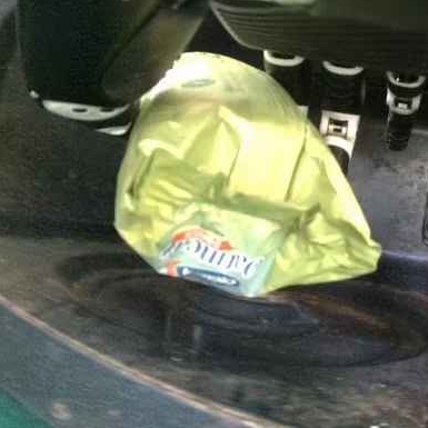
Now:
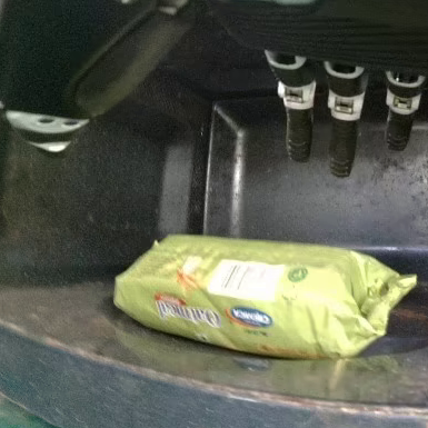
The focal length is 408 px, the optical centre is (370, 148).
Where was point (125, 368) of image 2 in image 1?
[53, 335]
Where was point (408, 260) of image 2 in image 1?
[385, 264]
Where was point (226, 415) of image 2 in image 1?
[137, 401]
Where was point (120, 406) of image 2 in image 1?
[46, 370]
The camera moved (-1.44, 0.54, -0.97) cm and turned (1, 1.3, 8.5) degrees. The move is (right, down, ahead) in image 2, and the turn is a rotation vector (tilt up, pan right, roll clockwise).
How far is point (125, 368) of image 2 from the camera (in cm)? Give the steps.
In image 1: (53, 335)
Lens distortion: too large to triangulate
Estimated depth: about 9.8 cm
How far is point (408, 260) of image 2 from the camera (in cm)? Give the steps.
In image 1: (385, 264)
Lens distortion: small
With the camera's turn undone = (385, 264) rotated by (-1, -1.3, -8.5) degrees = (393, 269)
Parallax in x = 393 - 408 = -15 px
Pixels from centre = 393 - 370 = 23 px
Depth = (focal length * move right - pixels from centre * move ahead) / parallax = (408 * (-1.44) - 23 * (-0.97)) / (-15) = (-587.52 - (-22.31)) / (-15) = -565.21 / (-15) = 37.7 cm
